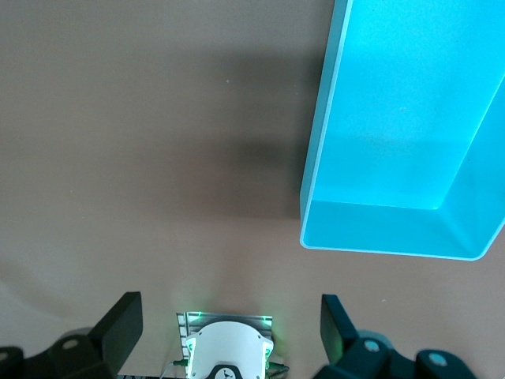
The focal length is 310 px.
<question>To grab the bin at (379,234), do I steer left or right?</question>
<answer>right</answer>
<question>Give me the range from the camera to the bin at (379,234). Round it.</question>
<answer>16 in</answer>
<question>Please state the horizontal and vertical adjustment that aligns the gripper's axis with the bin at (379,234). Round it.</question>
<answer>right by 7 in, down by 1 in</answer>
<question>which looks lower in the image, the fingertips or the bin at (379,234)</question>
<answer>the fingertips</answer>
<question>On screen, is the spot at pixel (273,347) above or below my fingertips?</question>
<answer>below</answer>
